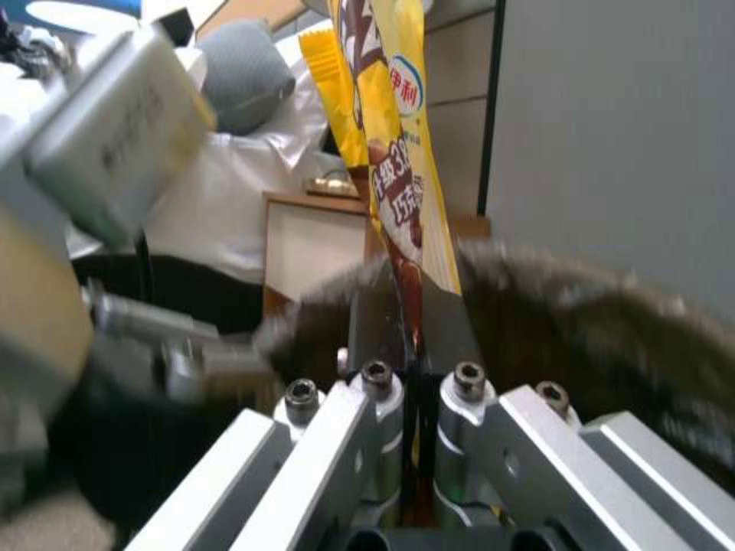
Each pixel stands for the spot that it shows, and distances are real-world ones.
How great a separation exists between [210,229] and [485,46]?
547 mm

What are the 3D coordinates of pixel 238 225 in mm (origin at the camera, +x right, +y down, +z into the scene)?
(-259, -74, 745)

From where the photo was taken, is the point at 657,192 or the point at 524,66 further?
the point at 524,66

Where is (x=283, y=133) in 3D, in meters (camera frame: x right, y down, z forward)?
(-0.183, -0.230, 0.806)

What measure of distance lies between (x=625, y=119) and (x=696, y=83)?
66mm

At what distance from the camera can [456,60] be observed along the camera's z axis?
0.640m

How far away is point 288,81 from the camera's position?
2.551 ft

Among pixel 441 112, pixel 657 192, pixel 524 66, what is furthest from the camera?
pixel 441 112

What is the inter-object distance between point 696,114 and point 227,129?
0.760 metres

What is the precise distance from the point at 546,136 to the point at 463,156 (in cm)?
14.7

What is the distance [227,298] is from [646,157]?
72.7cm

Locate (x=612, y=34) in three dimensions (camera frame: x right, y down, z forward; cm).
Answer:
(29.5, -21.8, 44.4)

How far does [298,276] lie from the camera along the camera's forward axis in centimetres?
70.4

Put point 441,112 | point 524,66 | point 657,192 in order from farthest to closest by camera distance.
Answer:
point 441,112, point 524,66, point 657,192

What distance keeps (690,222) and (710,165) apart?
4.6cm

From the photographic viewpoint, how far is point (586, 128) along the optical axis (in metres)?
0.474

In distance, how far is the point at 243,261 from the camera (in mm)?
759

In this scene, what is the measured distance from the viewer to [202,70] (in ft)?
2.098

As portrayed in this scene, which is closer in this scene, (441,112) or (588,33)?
(588,33)

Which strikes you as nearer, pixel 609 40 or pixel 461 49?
pixel 609 40

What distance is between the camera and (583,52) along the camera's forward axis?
47.1cm

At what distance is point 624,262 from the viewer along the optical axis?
44.9 centimetres

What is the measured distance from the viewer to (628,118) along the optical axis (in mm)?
437
